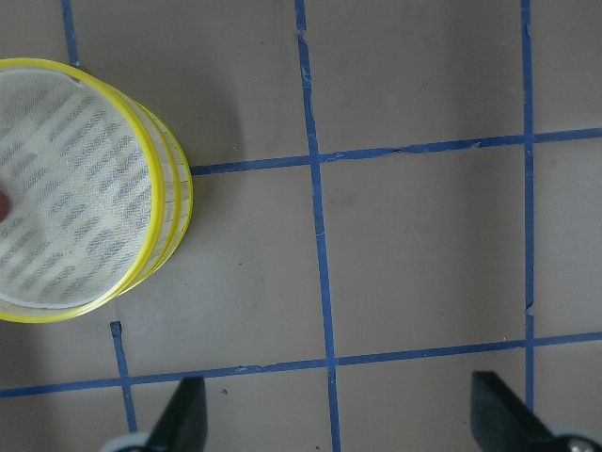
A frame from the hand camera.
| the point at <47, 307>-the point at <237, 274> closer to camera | The point at <47, 307>. |
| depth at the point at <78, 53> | 18.0 inches. |
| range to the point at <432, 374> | 20.5 inches. |
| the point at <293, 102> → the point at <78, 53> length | 9.1 inches. |
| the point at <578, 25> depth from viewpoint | 18.1 inches. |
